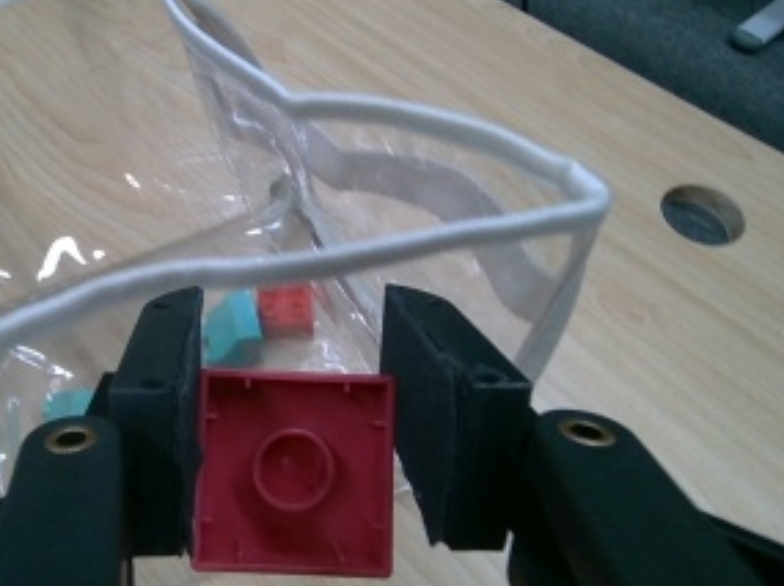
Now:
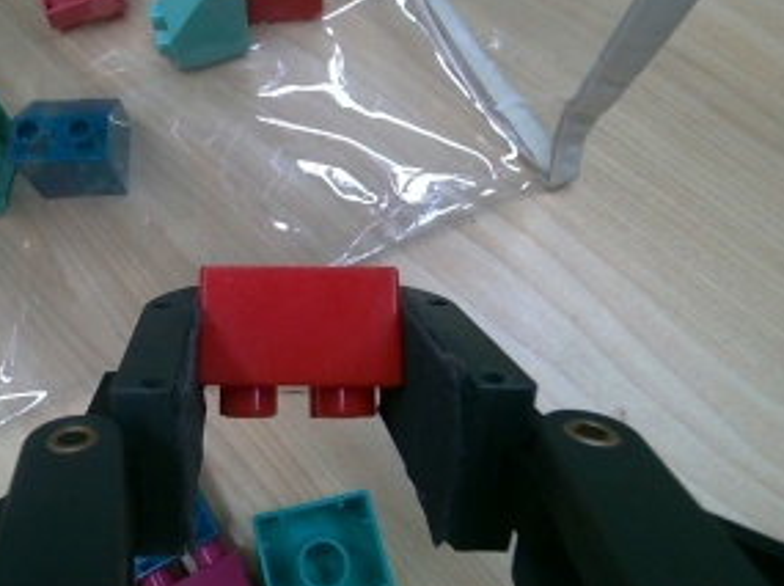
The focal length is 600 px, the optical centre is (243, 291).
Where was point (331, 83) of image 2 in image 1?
hidden
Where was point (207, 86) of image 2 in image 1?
hidden
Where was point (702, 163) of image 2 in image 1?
hidden
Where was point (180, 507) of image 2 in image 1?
on the gripper
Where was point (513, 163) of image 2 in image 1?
hidden
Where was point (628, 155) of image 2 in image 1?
hidden
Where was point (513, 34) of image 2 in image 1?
hidden
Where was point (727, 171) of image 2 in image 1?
hidden
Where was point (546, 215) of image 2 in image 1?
hidden
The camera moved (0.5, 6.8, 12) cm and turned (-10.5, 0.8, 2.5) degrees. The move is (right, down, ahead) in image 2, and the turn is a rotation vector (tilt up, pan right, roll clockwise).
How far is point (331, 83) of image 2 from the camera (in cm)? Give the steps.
In image 1: hidden, so can't triangulate
Estimated depth ~ 22.5 cm
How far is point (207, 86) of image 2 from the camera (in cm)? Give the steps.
In image 1: hidden, so can't triangulate
Estimated depth ~ 22.8 cm
